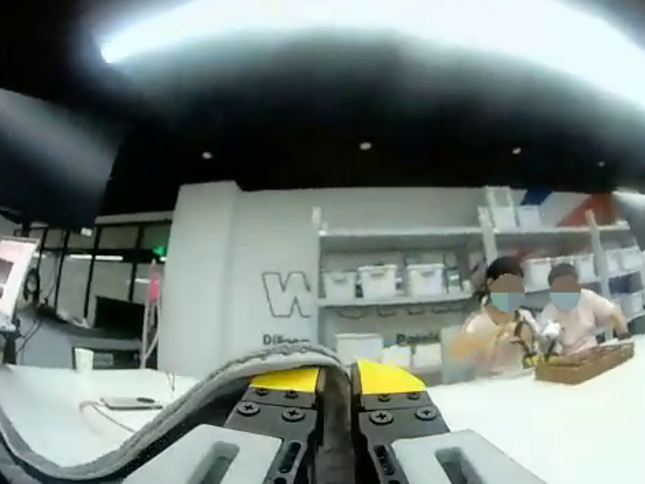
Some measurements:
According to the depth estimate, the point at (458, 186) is 3.07 metres from the camera.
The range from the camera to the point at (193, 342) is 2.51 metres.
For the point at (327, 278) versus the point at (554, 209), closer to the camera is the point at (327, 278).
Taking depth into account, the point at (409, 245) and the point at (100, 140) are 2.51 metres apart.
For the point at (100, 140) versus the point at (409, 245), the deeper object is the point at (409, 245).
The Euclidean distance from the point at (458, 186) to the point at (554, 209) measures 1.51 metres.
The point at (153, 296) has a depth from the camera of 2.56 metres.
